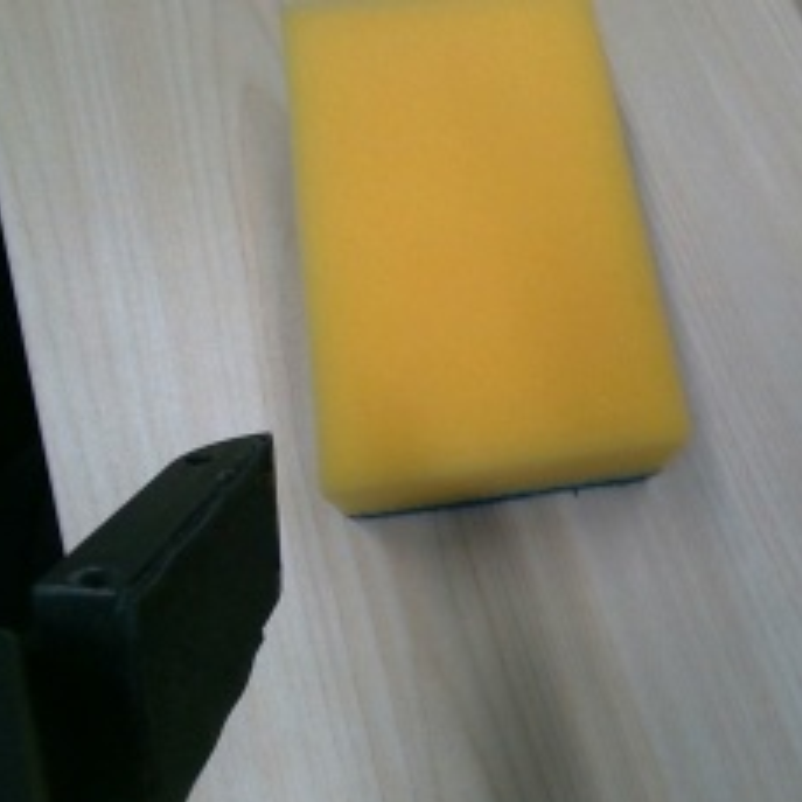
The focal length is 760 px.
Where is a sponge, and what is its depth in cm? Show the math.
Pixel: (481, 246)
Edges: (304, 261), (642, 230)
Size in pixels = √((642 - 304)² + (261 - 230)²) = 339 px
Real size ≈ 6.7 cm
Depth = focal length × real size / size in pixels = 760 × 6.7 / 339 = 15.0 cm
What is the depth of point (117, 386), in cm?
17.7
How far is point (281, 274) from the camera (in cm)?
18.5
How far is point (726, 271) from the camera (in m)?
0.188
